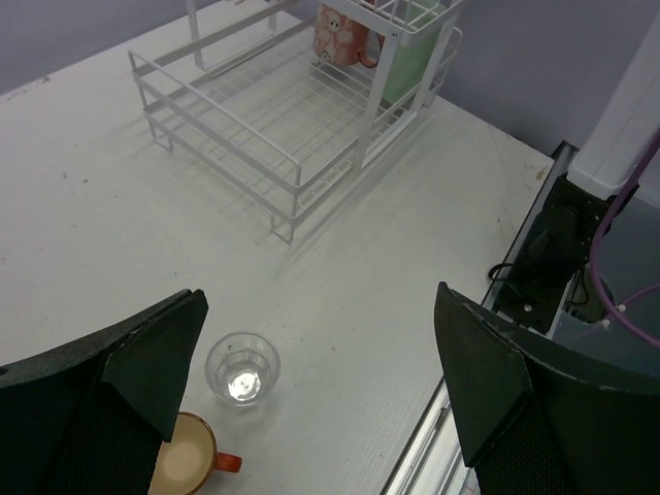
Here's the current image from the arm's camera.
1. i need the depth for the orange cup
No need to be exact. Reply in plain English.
Around 32 centimeters.
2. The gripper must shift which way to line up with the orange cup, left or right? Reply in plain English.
It's left for the orange cup.
